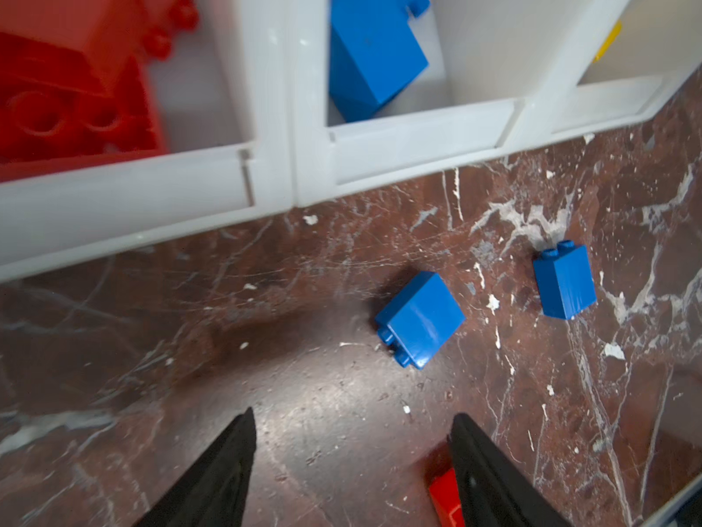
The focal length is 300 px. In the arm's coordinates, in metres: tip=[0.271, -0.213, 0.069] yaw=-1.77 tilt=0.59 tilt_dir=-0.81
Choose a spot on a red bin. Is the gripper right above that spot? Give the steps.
Red bin: pixel (92, 218)
Where the gripper would land: (310, 370)
Offset right in the picture ≈ -0.074 m
Offset up in the picture ≈ 0.064 m
Picture right, in the arm's axes = (cos(yaw), sin(yaw)) = (cos(-1.77), sin(-1.77)) = (-0.198, -0.980)
Picture up, in the arm's axes = (-sin(yaw), cos(yaw)) = (0.980, -0.198)
Move = offset right * picture right + offset up * picture up = -0.074 * (-0.198, -0.980) + 0.064 * (0.980, -0.198) = (0.077, 0.060) m
Goal = tip + move = (0.271, -0.213) + (0.077, 0.060) = (0.348, -0.153) m
Distance to move = sqrt(0.077^2 + 0.060^2) = 0.098 m
Lined up (within 0.02 m)? 0.098 >= 0.02, so no
